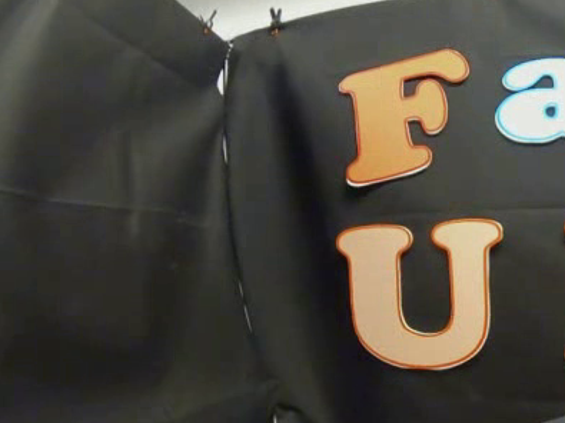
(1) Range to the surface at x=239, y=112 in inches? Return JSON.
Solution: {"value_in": 45.0}
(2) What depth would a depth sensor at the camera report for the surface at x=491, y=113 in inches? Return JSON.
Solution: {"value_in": 32.4}
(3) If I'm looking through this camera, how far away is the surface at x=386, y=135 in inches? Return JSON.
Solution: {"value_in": 36.6}
